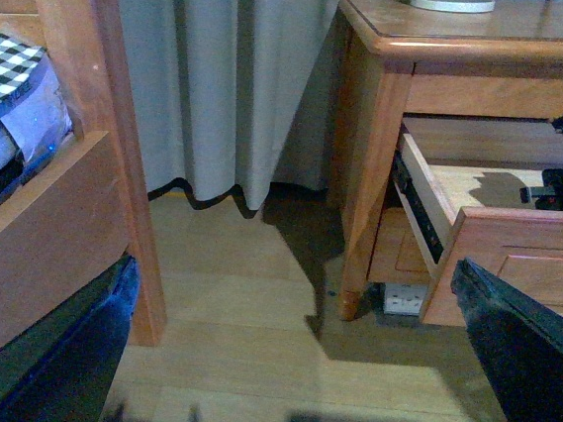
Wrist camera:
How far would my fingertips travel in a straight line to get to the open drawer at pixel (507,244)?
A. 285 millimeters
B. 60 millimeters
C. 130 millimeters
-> A
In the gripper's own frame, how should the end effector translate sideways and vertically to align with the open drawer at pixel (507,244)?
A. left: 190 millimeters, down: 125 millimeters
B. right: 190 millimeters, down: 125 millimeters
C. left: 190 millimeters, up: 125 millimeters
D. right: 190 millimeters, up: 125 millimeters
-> B
